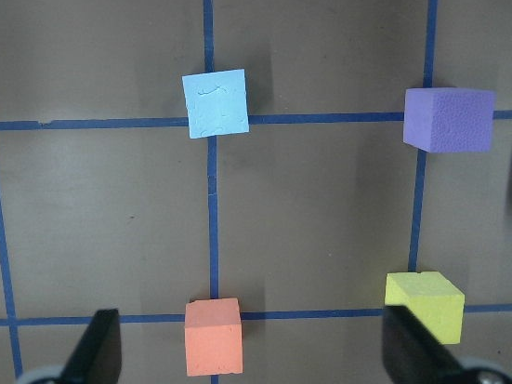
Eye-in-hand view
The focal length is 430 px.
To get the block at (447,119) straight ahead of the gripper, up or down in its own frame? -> up
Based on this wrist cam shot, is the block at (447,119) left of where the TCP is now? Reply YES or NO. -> NO
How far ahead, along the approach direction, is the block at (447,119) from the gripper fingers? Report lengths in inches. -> 10.3
